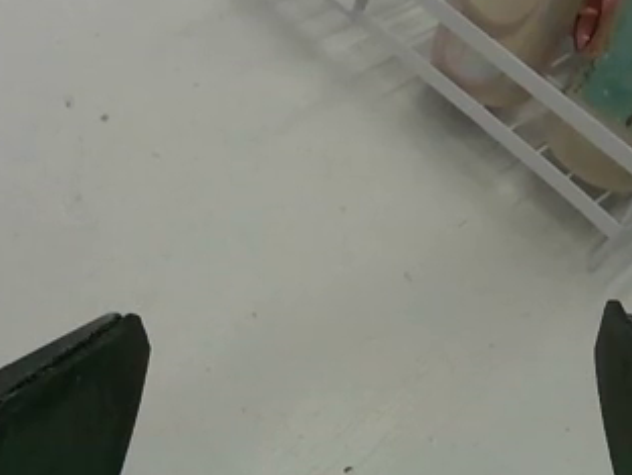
distance from camera to point (x=431, y=255)? Use centimeters.
51.6 centimetres
distance from camera to point (x=461, y=383)? Use centimeters.
46.3 centimetres
distance from camera to point (x=477, y=447)? Use centimeters.
44.0 centimetres
distance from camera to point (x=544, y=261)? Use centimeters.
52.5 centimetres
distance from camera to point (x=65, y=320)? Use centimeters.
45.7 centimetres
distance from camera to point (x=29, y=350)? Use centimeters.
44.4 centimetres
What's the range from the camera to point (x=114, y=116)? Use centimeters.
55.1 centimetres
I want to know how far point (x=544, y=261) is from point (x=65, y=320). Use centimeters.
30.3 centimetres
